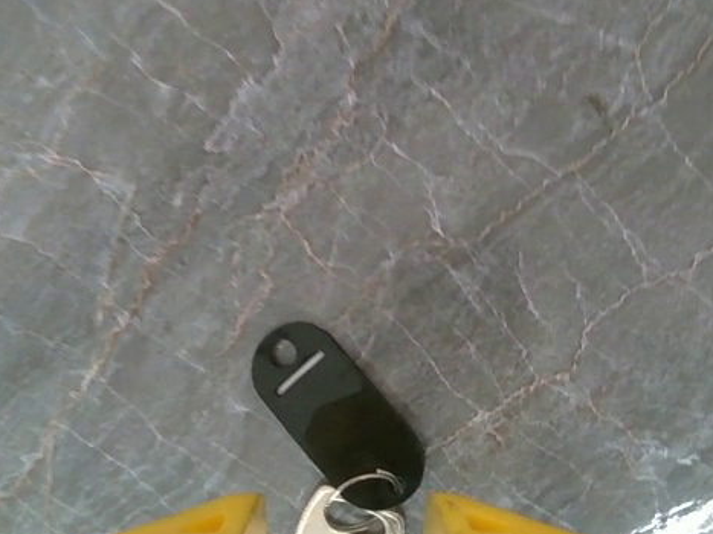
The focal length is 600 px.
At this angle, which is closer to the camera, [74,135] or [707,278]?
[707,278]

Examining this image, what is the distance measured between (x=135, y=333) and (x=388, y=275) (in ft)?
0.212

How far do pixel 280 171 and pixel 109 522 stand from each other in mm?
98

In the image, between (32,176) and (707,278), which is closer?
(707,278)

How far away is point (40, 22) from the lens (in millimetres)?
153

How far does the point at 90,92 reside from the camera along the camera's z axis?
15.0 centimetres

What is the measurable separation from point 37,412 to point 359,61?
119 mm

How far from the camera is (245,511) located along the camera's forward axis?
7.9cm

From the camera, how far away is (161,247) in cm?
14.6

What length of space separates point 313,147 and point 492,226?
0.045 m

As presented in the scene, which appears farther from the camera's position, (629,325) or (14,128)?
(14,128)

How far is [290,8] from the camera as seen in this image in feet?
0.468

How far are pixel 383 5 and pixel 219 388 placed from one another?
97 mm

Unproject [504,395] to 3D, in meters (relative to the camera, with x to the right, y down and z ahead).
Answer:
(0.033, 0.029, 0.131)

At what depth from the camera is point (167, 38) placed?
147mm

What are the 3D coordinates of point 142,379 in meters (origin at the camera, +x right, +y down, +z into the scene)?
(-0.053, 0.028, 0.145)

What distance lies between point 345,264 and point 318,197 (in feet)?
0.056

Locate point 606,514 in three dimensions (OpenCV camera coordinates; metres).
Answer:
(0.054, 0.054, 0.127)

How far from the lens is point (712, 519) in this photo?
4.86 inches

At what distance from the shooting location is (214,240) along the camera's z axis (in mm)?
144

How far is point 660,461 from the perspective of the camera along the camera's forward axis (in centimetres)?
12.5

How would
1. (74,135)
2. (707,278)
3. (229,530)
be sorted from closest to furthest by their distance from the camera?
(229,530), (707,278), (74,135)

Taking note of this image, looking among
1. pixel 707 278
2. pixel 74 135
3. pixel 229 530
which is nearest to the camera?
pixel 229 530
